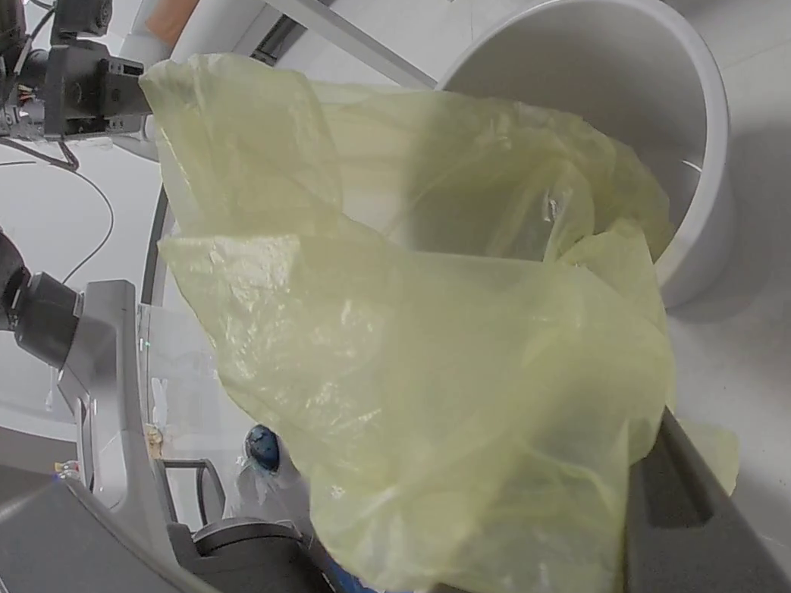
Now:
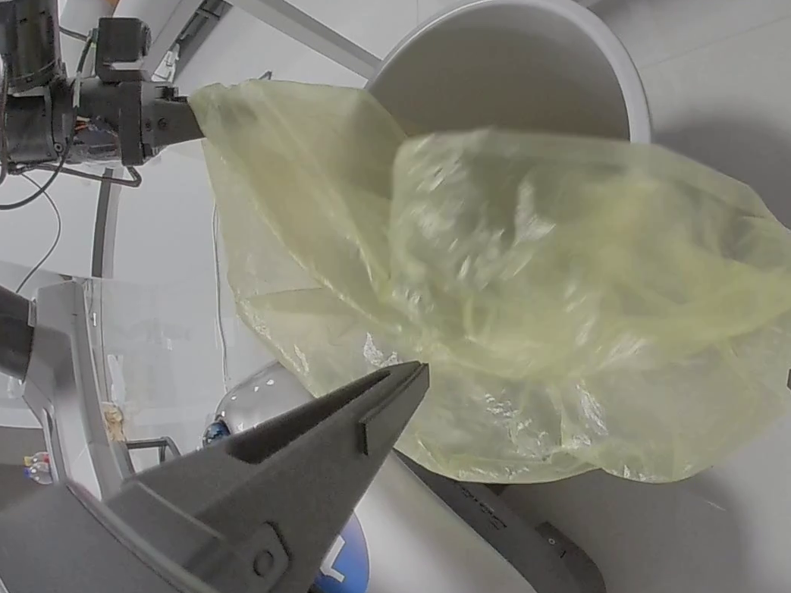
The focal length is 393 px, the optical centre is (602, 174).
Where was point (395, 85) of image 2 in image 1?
[465, 87]
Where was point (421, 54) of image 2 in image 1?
[490, 57]
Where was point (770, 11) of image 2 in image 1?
out of view
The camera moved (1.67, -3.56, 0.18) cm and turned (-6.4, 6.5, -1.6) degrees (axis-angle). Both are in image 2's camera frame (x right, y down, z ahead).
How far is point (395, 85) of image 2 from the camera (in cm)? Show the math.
Match in image 1: (465, 87)
Lens distortion: too large to triangulate
Depth by eye ≈ 26.4 cm
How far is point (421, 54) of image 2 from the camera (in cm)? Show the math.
Match in image 1: (490, 57)
Lens distortion: too large to triangulate
Depth by eye ≈ 25.7 cm
